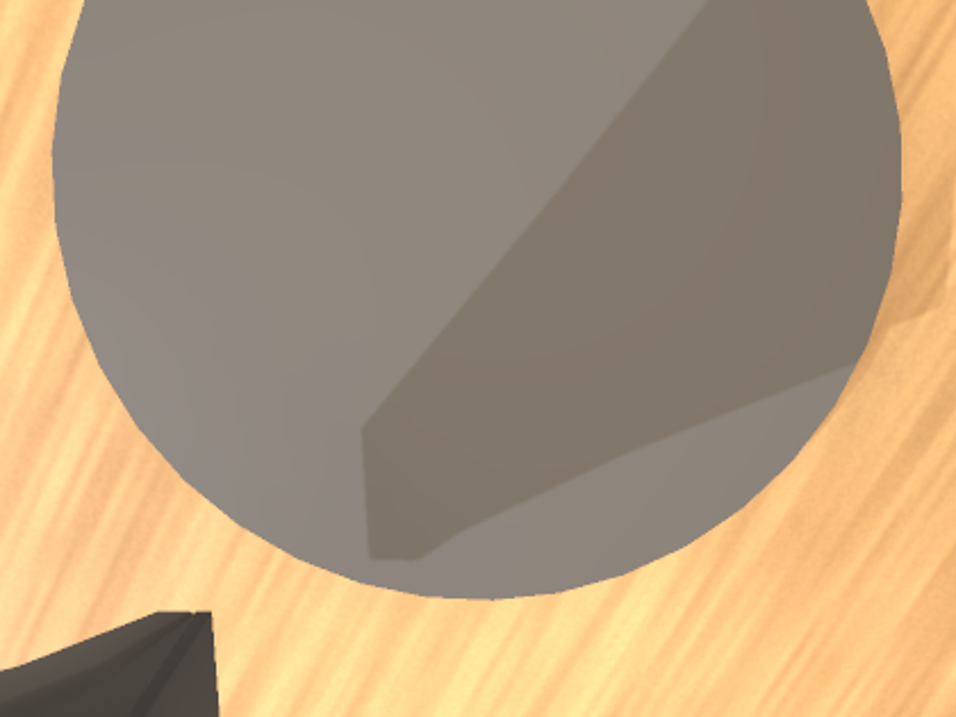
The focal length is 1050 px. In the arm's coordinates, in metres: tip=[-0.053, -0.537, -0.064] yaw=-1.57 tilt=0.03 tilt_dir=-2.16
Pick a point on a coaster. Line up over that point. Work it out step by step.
Coaster: at (476, 192)
Where the gripper would land: (590, 589)
Gap right in the picture ≈ -0.015 m
Gap up in the picture ≈ 0.054 m
Picture right, in the arm's axes = (cos(yaw), sin(yaw)) = (cos(-1.57), sin(-1.57)) = (0.001, -1.000)
Picture up, in the arm's axes = (-sin(yaw), cos(yaw)) = (1.000, 0.001)
Move = gap right × picture right + gap up × picture up = -0.015 × (0.001, -1.000) + 0.054 × (1.000, 0.001) = (0.054, 0.015) m
New position = tip + move = (-0.053, -0.537) + (0.054, 0.015) = (0.001, -0.522) m
Length of the move = √(0.054² + 0.015²) = 0.056 m
Lined up to begin with (within 0.02 m)? 0.056 ≥ 0.02, so no
